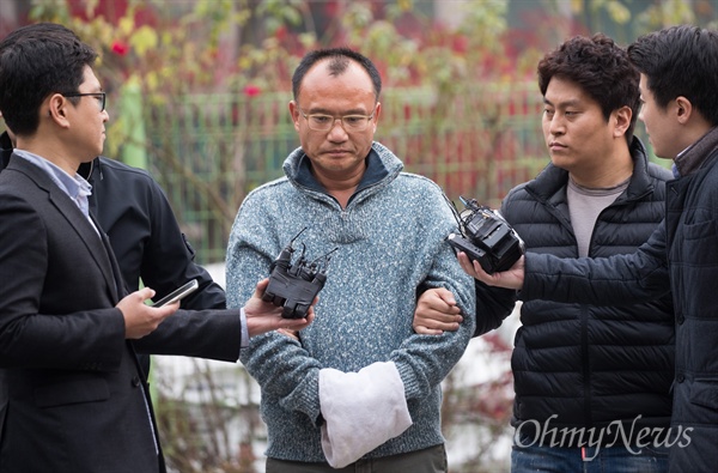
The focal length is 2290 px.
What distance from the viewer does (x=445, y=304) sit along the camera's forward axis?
7.12 m

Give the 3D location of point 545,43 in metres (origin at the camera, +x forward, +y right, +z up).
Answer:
(17.17, 1.40, 1.45)

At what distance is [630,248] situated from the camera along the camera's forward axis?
744 centimetres

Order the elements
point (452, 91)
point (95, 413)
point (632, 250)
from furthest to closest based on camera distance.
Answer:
point (452, 91)
point (632, 250)
point (95, 413)

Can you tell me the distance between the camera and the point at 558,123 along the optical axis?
7.60 meters

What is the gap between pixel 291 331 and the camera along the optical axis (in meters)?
7.02

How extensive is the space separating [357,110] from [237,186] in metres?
5.45

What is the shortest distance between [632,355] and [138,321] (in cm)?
190

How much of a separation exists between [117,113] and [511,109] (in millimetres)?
2444

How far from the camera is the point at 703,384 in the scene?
6.32 meters

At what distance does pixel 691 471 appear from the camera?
20.7 feet

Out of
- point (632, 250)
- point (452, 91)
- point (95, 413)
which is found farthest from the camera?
point (452, 91)

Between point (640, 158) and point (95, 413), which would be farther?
point (640, 158)

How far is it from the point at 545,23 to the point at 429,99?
3.49 metres

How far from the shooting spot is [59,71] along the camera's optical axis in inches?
249

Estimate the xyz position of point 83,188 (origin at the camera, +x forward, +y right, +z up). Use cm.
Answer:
(645, -78, 13)

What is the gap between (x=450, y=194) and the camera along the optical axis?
13242mm

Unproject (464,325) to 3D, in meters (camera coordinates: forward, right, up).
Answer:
(7.29, 0.34, -0.28)

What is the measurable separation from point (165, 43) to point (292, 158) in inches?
218

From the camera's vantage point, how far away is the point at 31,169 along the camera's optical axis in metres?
6.21

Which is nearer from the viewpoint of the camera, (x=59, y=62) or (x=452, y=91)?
(x=59, y=62)

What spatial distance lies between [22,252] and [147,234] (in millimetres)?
1355

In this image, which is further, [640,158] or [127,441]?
[640,158]
